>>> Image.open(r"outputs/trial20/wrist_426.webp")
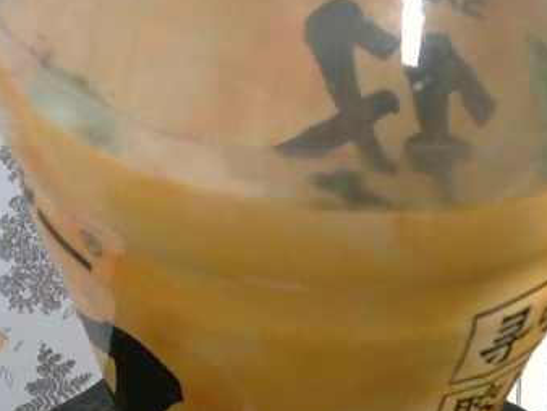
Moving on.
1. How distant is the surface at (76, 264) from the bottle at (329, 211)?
approximately 27 mm
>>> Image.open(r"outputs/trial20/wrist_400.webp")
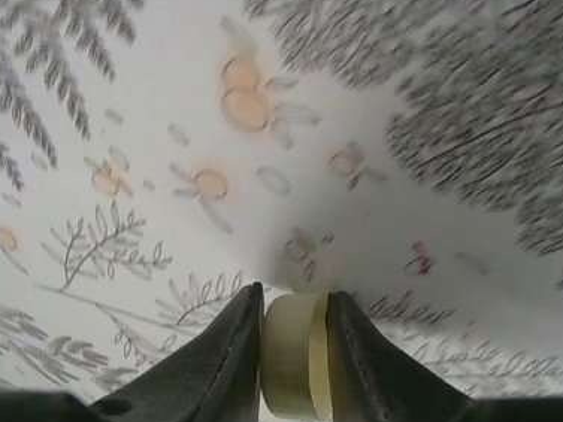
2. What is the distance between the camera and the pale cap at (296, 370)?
approximately 133 mm
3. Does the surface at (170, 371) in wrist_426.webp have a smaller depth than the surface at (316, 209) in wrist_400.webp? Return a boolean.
true
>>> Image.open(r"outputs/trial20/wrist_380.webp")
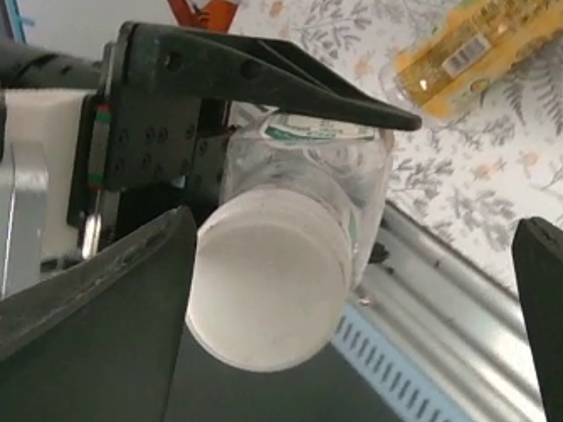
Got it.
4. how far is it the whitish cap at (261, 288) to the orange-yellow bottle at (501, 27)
approximately 339 mm
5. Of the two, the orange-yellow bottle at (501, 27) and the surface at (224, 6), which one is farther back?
the surface at (224, 6)
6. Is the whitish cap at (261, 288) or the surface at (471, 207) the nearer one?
the whitish cap at (261, 288)
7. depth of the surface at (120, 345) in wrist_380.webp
approximately 110 mm
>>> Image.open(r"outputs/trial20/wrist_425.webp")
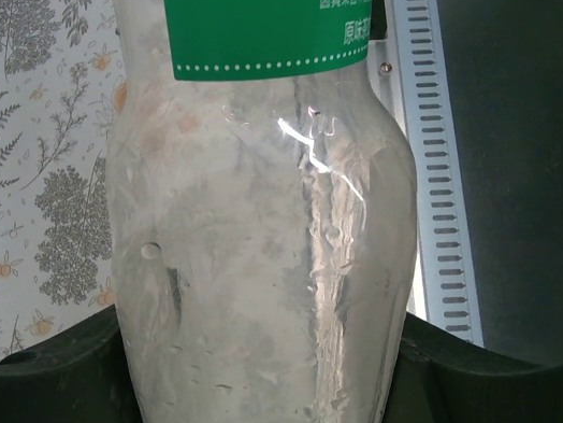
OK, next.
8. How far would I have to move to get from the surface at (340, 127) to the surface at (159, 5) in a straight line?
approximately 34 mm
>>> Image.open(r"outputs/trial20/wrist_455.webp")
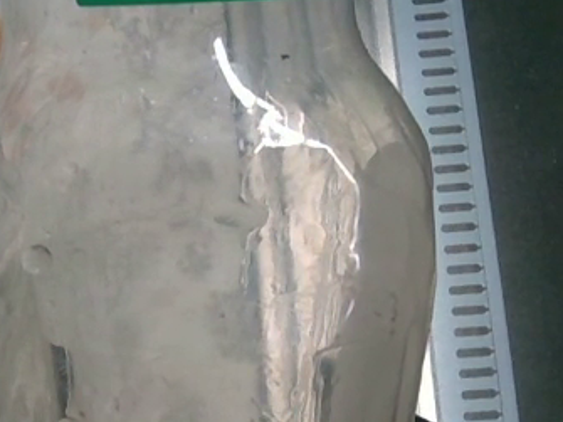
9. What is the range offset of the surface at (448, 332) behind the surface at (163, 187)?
approximately 292 mm
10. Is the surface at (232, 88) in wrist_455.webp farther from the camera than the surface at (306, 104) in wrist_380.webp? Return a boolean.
false
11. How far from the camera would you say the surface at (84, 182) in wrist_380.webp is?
approximately 245 mm
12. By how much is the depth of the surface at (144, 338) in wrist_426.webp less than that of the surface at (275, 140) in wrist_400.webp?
66 mm
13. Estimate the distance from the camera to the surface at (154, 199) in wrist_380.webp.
approximately 276 mm
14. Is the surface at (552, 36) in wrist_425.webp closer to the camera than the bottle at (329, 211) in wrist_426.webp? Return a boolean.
false
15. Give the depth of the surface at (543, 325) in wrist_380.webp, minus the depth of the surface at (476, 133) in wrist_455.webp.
-261 mm
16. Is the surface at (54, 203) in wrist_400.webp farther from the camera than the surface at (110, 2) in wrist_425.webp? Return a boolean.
false
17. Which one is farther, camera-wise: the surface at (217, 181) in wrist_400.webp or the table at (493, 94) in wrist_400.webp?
the surface at (217, 181) in wrist_400.webp
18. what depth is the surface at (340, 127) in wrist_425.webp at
approximately 72 mm
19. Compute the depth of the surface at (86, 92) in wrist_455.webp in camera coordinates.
approximately 64 mm
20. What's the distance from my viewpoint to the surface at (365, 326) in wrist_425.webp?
approximately 78 mm
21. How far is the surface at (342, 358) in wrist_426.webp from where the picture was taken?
approximately 62 mm
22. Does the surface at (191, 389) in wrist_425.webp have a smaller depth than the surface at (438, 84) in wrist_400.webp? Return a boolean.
true
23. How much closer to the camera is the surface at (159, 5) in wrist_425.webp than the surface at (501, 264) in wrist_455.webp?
305 mm
